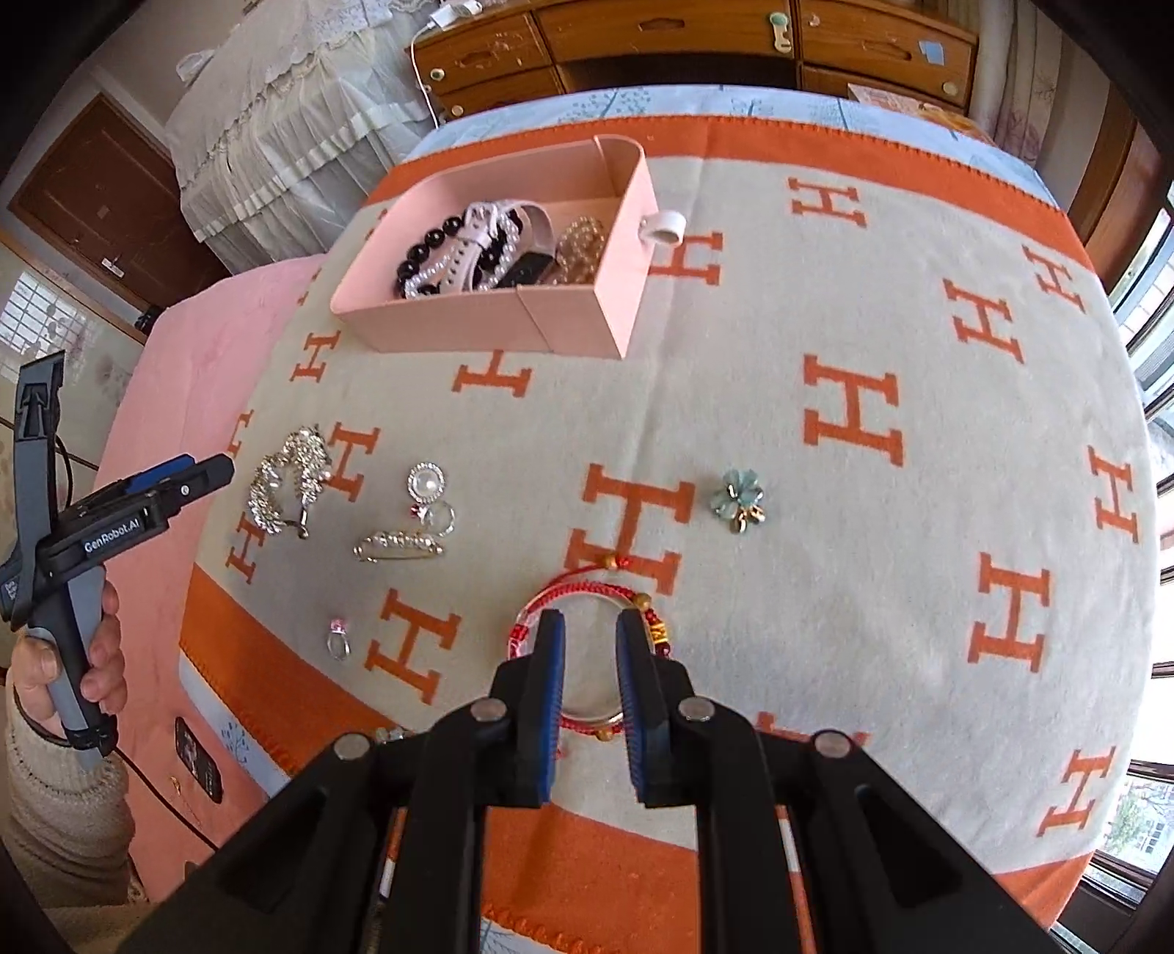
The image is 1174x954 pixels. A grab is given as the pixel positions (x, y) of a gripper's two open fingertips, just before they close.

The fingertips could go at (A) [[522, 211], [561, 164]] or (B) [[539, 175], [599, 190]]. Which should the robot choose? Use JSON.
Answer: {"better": "A", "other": "slips"}

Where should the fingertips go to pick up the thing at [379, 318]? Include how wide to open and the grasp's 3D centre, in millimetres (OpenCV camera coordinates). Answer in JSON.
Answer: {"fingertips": [[594, 264], [667, 291]], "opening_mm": 43, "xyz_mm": [19, -107, 190]}

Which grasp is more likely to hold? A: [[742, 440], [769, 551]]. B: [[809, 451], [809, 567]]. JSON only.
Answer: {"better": "A", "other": "misses"}

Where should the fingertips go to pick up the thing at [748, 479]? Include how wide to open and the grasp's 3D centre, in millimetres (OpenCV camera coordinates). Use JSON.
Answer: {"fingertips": [[733, 564], [734, 439]], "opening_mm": 50, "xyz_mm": [56, -3, 165]}

